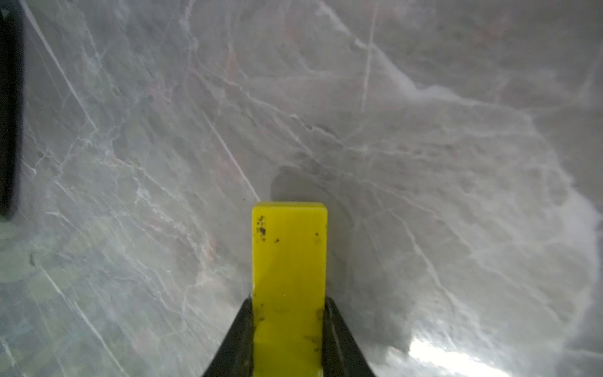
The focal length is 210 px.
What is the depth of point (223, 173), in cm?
10.4
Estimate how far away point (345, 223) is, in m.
0.09
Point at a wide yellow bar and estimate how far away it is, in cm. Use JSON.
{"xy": [290, 225], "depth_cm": 7.5}
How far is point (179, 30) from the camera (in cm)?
10.4
